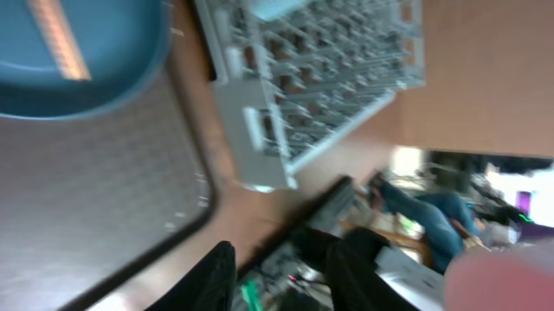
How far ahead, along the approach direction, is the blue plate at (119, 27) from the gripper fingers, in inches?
around 9.1 in
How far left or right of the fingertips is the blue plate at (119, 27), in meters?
left by 0.157 m
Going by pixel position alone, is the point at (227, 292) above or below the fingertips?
below
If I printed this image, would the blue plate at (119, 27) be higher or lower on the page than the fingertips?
higher
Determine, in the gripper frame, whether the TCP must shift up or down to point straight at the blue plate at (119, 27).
up
